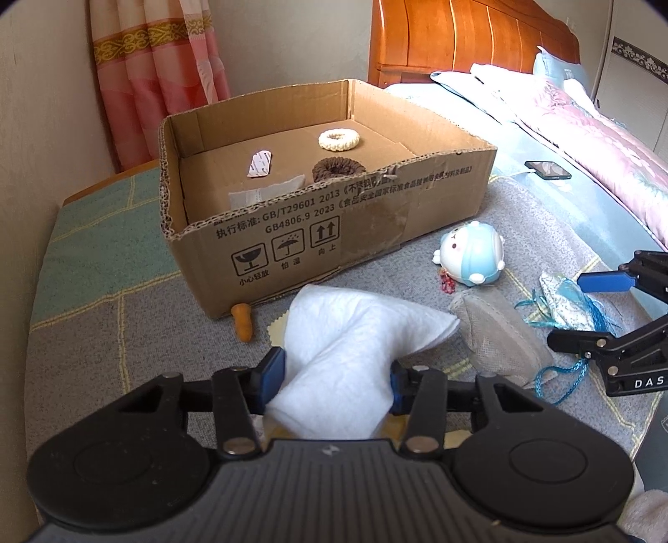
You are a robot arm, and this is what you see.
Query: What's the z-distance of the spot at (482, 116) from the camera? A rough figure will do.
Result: Approx. 0.82 m
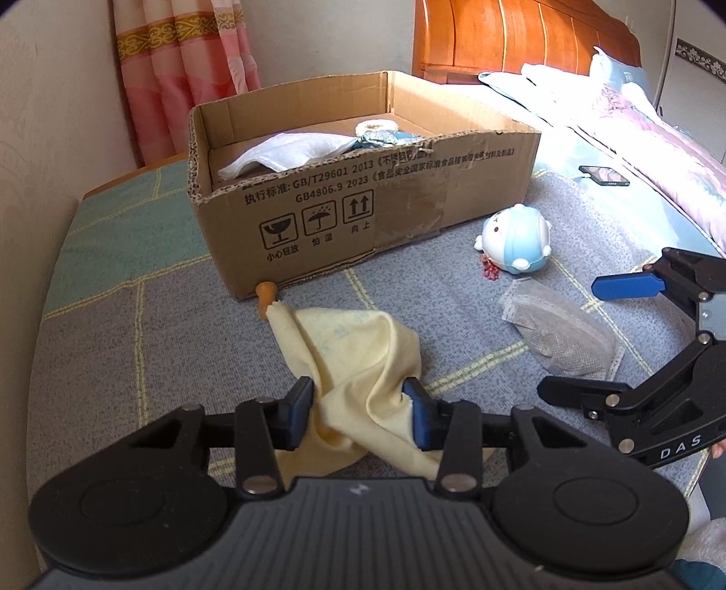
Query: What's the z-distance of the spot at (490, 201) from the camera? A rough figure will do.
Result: Approx. 0.24 m
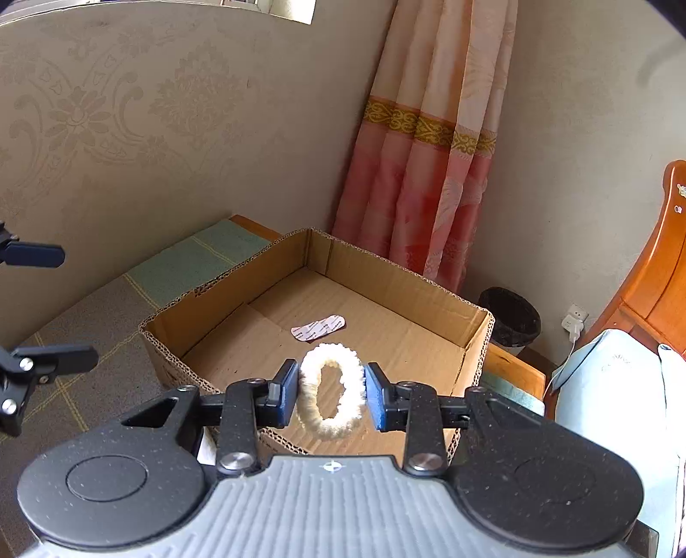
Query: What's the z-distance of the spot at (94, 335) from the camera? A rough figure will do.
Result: Approx. 0.29 m
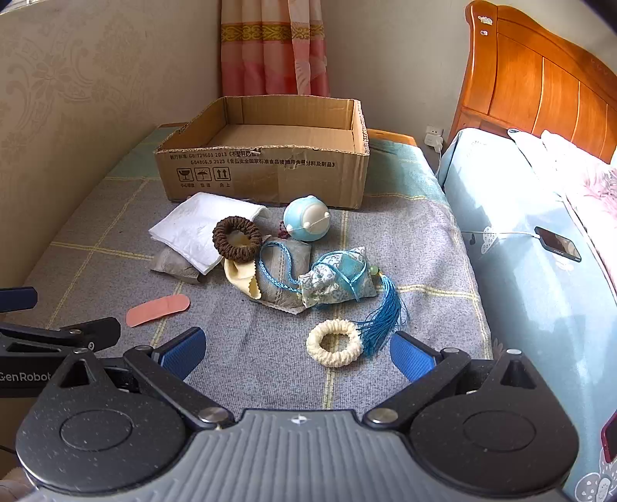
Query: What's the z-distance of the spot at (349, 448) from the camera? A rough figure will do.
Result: Approx. 0.05 m
